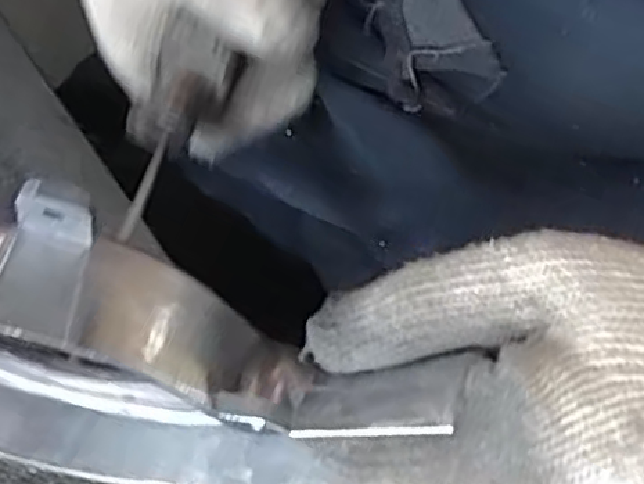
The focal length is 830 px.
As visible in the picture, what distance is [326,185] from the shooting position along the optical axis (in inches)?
15.16

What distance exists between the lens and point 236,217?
0.415 metres

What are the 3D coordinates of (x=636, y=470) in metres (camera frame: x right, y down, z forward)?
(0.067, 0.048, 0.181)

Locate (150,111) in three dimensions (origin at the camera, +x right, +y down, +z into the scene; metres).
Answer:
(-0.062, -0.047, 0.295)

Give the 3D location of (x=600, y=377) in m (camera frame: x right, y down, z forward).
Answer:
(0.063, 0.030, 0.192)

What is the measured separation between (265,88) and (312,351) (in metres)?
0.122

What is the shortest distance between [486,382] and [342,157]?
203mm

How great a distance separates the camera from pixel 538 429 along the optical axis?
18.5cm

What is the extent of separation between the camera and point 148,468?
0.308 m

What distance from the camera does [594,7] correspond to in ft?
1.028

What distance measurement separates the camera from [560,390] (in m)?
0.190

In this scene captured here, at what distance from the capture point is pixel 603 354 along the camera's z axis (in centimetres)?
19.5

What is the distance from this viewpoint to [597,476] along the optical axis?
7.12 inches

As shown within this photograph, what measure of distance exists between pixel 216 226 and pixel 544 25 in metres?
0.180

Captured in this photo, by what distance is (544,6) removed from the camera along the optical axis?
1.082 feet
